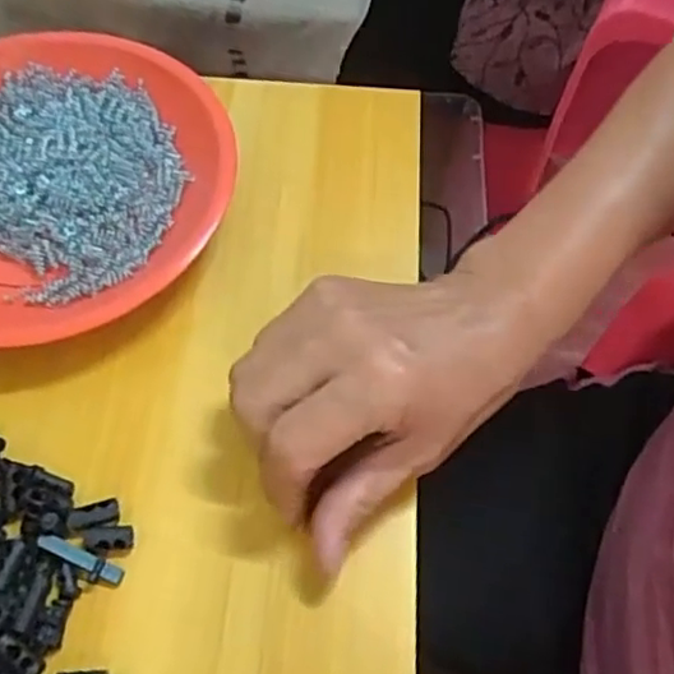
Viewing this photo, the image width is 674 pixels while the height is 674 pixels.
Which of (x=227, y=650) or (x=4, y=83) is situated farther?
(x=4, y=83)

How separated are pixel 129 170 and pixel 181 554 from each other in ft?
0.63

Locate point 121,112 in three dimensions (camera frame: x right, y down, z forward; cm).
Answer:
(-11.5, -12.0, 41.2)

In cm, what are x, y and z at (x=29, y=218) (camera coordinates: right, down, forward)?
(-15.0, -5.8, 37.8)

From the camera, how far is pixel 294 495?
29.8 centimetres

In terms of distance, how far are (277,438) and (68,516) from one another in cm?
9.5

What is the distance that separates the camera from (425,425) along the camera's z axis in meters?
0.30

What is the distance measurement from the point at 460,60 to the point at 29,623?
21.31 inches

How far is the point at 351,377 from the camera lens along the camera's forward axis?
0.935 feet

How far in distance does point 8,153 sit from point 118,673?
0.836ft

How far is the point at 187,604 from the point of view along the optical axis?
30.7 centimetres

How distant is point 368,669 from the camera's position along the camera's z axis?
300 mm

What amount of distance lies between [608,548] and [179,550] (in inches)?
8.35

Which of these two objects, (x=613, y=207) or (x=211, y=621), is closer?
(x=211, y=621)

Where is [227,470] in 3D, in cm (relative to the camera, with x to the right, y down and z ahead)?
(-4.6, 5.5, 33.3)

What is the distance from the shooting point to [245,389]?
309 millimetres

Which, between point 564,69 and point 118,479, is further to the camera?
point 564,69

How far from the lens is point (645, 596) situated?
35.3 centimetres

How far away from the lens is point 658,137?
336 mm

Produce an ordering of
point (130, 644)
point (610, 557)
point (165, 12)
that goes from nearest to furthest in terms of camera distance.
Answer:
point (130, 644) < point (610, 557) < point (165, 12)

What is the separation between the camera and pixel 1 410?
34.2 cm

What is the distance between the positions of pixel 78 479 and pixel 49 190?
0.481ft

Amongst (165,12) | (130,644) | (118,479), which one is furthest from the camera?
(165,12)
